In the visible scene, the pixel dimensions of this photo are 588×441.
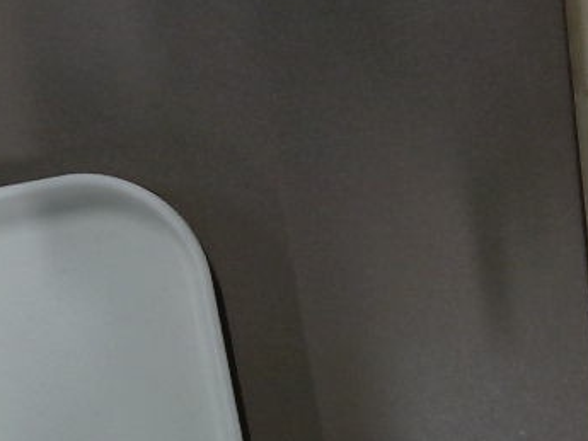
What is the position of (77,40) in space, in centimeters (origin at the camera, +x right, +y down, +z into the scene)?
(-6.2, -5.2, 22.6)

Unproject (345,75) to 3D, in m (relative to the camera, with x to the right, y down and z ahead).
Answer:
(0.014, -0.041, 0.220)

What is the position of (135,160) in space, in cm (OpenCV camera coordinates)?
(-4.6, -1.7, 22.9)

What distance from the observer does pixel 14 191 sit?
0.228 m

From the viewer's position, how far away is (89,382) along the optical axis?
0.236 m

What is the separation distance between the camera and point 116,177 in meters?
0.230

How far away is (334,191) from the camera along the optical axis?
22.4 centimetres

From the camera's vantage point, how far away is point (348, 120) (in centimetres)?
22.2

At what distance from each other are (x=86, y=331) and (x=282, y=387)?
0.060 metres

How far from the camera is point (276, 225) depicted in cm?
22.7

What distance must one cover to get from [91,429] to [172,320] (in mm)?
43

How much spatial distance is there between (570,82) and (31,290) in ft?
0.542

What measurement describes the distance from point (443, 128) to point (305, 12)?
50 mm

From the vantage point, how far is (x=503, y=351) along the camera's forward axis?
225 millimetres

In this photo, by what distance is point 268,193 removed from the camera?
226 mm

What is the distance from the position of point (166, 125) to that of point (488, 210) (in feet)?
0.311

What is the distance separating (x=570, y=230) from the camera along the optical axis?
0.219 meters

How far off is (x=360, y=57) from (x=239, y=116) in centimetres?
3.8
